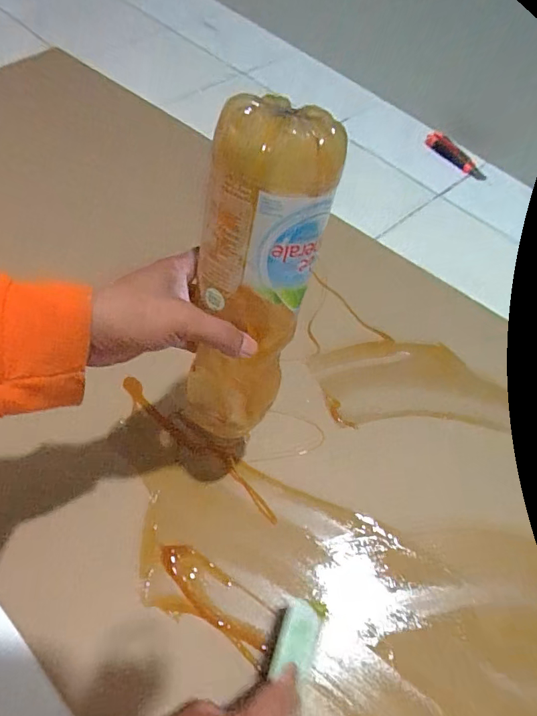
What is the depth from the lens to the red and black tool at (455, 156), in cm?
90.6
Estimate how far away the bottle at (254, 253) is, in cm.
34.9
